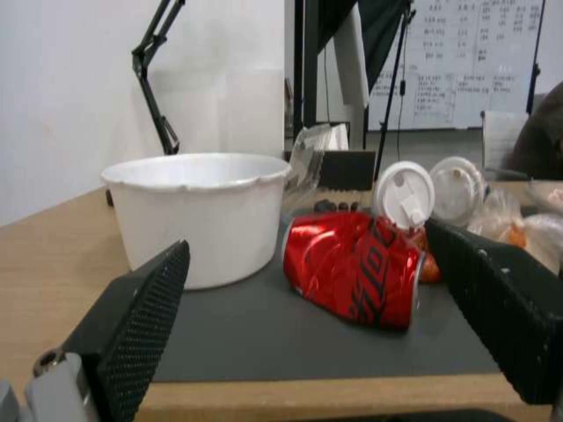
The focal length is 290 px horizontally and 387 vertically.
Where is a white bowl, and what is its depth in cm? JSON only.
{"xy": [217, 201], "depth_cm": 26.9}
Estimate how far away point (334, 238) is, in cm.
28.8
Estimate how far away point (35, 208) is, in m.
0.816
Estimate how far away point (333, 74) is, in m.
2.543
